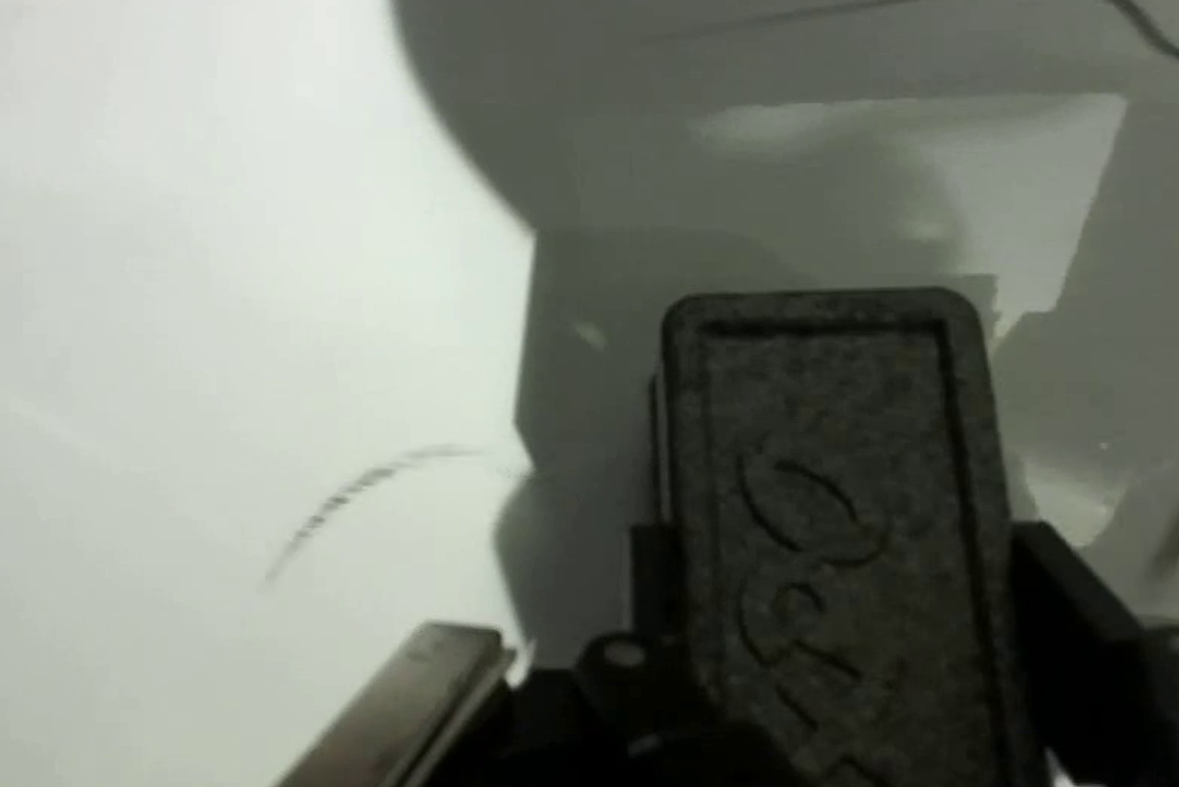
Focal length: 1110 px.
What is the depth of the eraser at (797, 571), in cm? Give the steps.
True span ≈ 4.6 cm
Endpoints: (679, 590), (1008, 540)
Span in the image = √((1008 − 679)² + (590 − 540)²) = 333 px
Distance from the camera = focal length × true span / span in the image = 1110 × 4.6 / 333 = 15.3 cm
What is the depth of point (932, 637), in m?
0.15
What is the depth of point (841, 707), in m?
0.14
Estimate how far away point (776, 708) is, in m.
0.14
